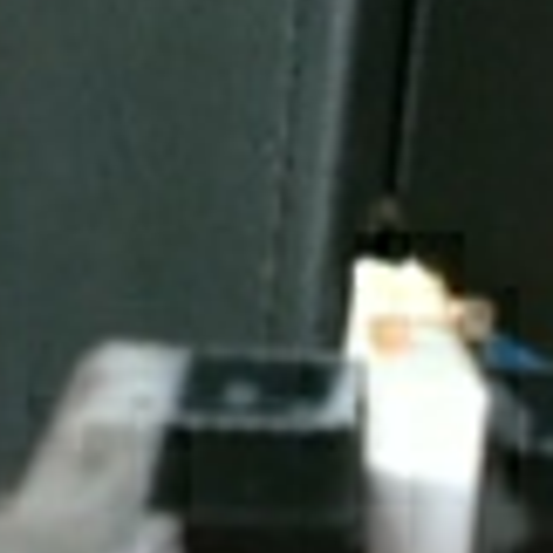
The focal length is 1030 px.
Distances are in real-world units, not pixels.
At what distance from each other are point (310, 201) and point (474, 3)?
0.063 feet

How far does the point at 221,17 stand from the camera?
0.087 metres

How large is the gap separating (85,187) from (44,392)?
3.7 cm

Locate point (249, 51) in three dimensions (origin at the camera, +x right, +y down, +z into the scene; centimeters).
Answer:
(-0.2, -1.8, 8.3)

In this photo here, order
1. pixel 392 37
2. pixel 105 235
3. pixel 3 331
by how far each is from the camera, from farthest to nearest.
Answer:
pixel 3 331
pixel 105 235
pixel 392 37

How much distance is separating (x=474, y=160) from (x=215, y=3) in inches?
1.05

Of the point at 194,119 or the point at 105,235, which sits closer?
the point at 194,119

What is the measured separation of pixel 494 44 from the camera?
7.8 cm

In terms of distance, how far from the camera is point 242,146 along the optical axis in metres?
0.085

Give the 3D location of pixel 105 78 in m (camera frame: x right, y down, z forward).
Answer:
(-0.019, -0.022, 0.116)

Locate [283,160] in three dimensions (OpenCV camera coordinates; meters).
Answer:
(0.001, -0.009, 0.079)

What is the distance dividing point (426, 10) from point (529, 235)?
0.020 meters

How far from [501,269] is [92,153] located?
2.29 inches

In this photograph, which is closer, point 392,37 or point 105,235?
point 392,37

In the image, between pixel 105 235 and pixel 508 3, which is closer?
pixel 508 3

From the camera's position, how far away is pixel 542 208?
3.22 inches

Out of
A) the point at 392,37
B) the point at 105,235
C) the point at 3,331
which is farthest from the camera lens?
the point at 3,331

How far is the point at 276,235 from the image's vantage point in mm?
81

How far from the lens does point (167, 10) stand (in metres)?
0.098

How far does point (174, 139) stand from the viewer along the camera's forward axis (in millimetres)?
98

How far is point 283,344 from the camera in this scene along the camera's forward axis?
81 millimetres

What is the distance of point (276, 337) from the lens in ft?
0.268
